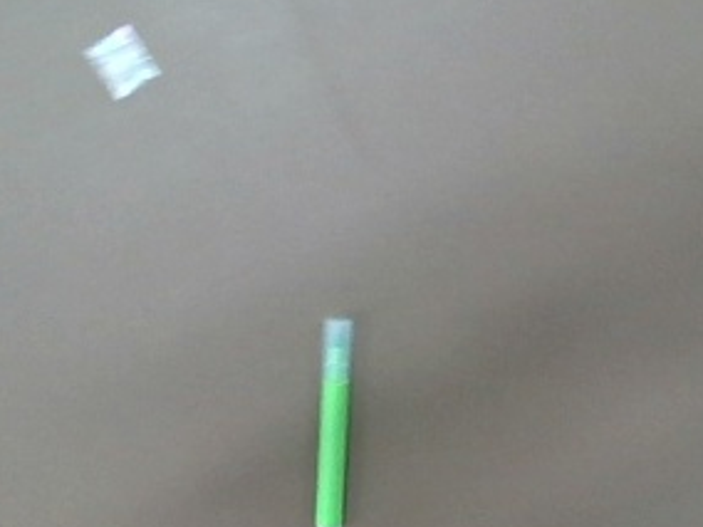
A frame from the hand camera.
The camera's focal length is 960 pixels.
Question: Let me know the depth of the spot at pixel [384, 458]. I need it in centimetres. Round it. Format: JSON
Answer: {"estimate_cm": 56}

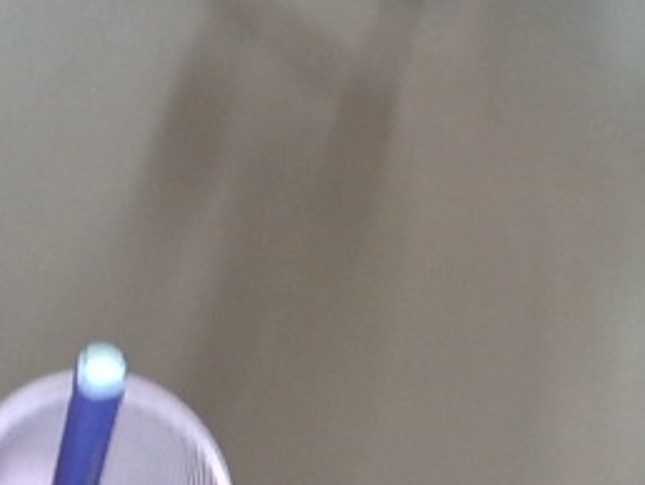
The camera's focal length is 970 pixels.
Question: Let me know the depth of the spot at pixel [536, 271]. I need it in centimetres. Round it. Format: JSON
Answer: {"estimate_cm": 60}

